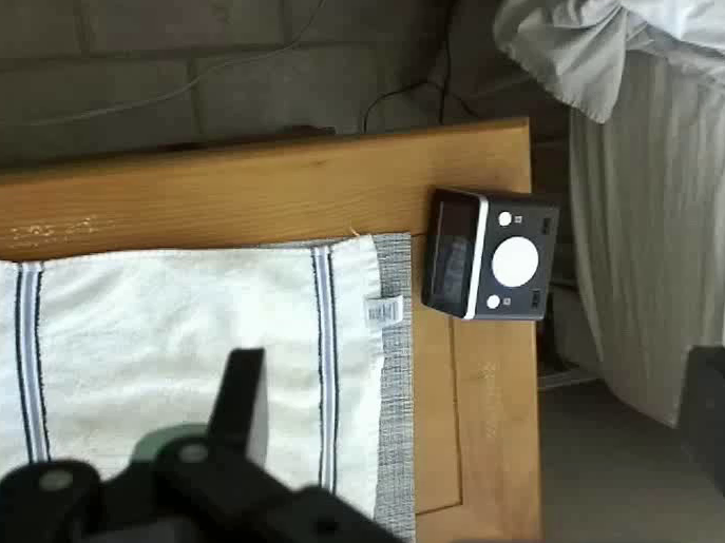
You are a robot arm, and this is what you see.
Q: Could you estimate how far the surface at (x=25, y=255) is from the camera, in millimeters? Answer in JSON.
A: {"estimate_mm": 559}
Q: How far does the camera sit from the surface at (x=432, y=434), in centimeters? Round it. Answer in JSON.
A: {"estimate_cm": 70}
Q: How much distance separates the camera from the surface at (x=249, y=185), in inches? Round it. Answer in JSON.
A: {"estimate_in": 24}
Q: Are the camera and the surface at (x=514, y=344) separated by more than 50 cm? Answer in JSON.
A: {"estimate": true}
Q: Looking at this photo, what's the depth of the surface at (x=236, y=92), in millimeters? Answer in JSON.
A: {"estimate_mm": 1213}
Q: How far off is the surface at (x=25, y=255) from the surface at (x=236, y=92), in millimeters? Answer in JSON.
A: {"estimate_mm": 709}
